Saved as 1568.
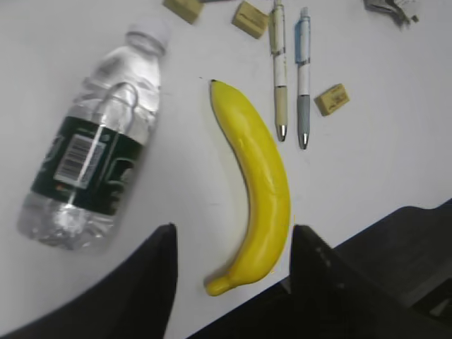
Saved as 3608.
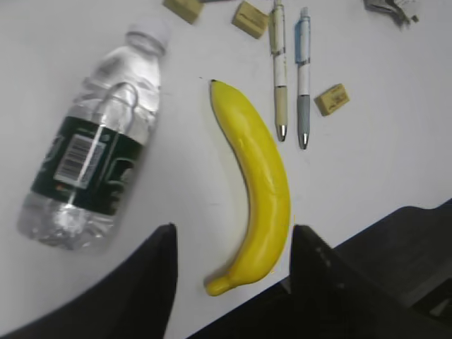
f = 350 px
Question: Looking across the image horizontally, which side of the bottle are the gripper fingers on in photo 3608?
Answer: right

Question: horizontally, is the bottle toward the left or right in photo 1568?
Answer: left

